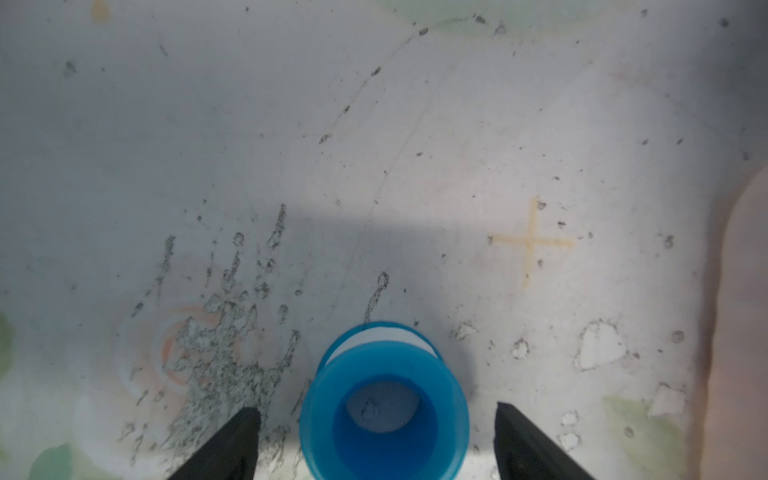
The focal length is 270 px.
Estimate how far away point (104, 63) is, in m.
0.100
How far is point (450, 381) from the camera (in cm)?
8.6
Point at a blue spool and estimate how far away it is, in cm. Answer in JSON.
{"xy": [384, 362], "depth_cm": 8.5}
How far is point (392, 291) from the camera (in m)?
0.105
